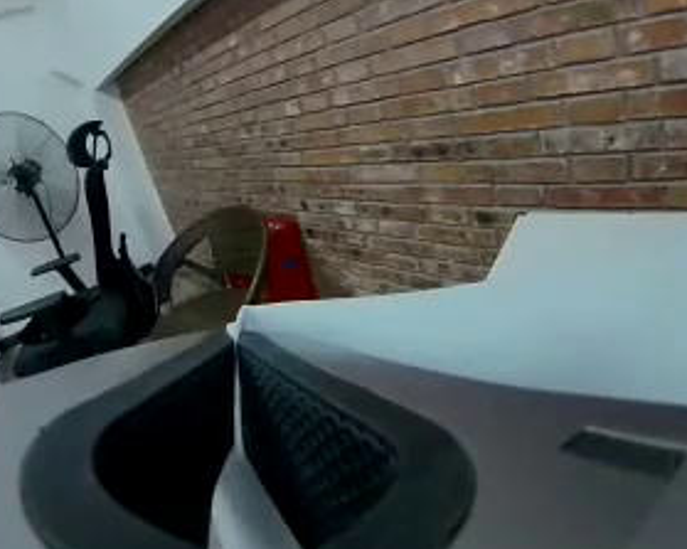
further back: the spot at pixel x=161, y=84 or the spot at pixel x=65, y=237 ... the spot at pixel x=65, y=237
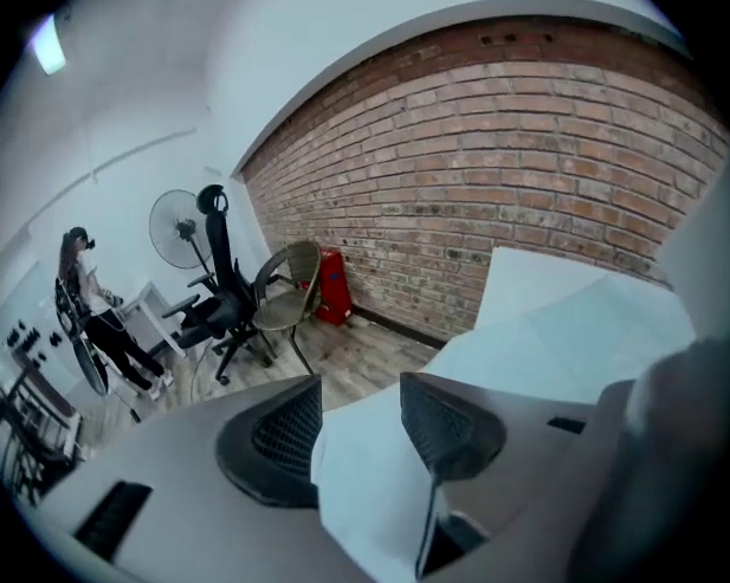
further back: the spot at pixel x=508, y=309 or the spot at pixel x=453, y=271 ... the spot at pixel x=453, y=271
